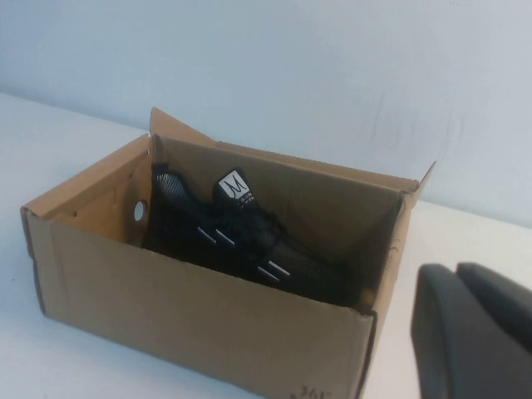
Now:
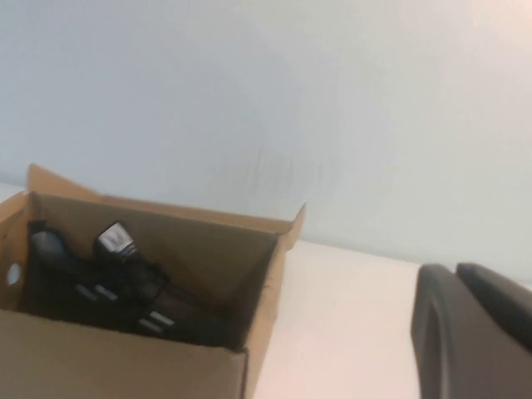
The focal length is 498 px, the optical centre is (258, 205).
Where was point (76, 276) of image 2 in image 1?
[197, 219]
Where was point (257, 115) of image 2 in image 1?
[385, 60]
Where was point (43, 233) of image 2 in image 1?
[166, 175]
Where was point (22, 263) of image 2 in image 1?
[146, 201]
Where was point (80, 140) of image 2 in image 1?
[199, 84]
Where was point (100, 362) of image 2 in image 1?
[222, 307]
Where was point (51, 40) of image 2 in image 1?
out of view
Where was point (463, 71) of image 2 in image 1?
out of view
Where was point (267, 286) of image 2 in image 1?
[396, 246]
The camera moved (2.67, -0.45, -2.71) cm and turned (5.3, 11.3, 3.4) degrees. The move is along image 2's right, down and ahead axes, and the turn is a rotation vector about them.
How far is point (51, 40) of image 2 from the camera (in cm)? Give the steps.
Same point in image 1: out of view, so can't triangulate
Depth by eye ≈ 81.3 cm
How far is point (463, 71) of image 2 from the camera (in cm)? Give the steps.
Same point in image 1: out of view, so can't triangulate
Depth by eye ≈ 69.2 cm
